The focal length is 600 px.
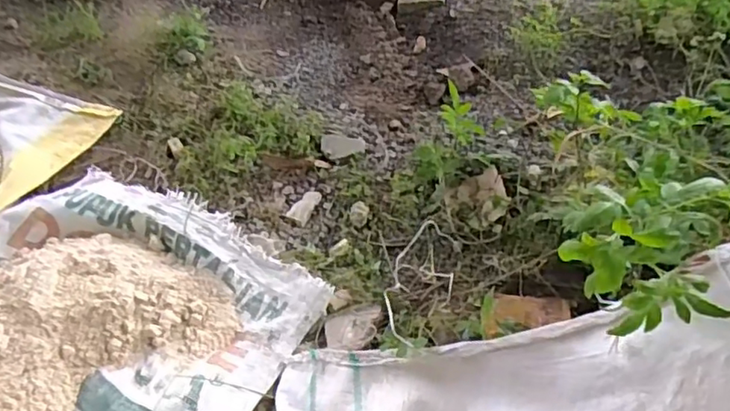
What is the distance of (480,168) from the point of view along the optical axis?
939 mm

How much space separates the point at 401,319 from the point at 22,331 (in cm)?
46.5

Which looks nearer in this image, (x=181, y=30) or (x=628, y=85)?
(x=628, y=85)

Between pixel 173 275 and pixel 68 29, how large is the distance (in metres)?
0.72

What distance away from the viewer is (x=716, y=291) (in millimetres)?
570

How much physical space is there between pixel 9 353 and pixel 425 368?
1.623ft

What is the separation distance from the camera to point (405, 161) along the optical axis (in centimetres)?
97.5

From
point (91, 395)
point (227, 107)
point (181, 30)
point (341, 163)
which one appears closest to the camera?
point (91, 395)

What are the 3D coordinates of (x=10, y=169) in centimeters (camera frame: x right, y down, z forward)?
(-57.9, -5.9, 97.8)

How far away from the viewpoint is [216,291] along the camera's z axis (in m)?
0.83

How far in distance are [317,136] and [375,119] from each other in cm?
11.2

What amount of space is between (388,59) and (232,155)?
0.41 metres

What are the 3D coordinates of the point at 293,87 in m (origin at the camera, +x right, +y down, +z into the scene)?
(-0.135, -0.223, 1.134)

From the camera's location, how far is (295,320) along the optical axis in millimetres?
797

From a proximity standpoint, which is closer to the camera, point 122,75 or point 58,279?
point 58,279

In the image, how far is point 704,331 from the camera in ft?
1.86

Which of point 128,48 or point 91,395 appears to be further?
point 128,48

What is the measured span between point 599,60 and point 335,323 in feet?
2.30

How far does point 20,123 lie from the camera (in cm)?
105.1

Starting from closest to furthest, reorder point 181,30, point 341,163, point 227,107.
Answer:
point 341,163
point 227,107
point 181,30

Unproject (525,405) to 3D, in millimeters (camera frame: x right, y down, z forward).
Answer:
(169, 210, 629)

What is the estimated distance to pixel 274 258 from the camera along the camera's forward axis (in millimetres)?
857

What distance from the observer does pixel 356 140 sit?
1.02m
